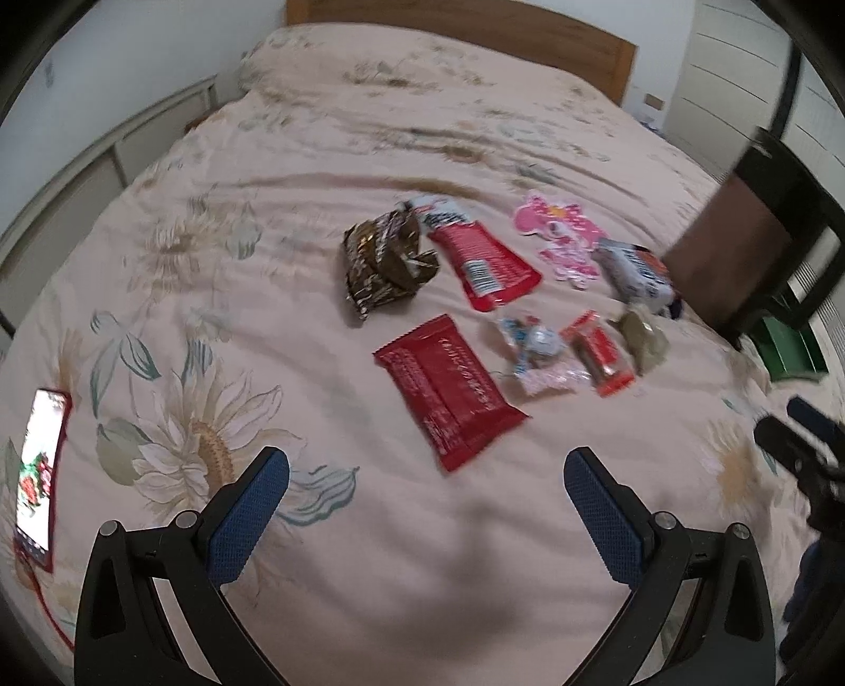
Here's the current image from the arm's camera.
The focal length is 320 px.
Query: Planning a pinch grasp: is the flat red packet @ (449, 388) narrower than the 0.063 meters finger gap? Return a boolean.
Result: True
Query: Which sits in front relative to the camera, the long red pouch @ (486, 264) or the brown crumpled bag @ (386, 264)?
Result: The brown crumpled bag
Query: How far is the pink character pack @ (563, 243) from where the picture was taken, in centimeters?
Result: 25.7 centimeters
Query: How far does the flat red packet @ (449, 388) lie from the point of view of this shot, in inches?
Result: 7.0 inches
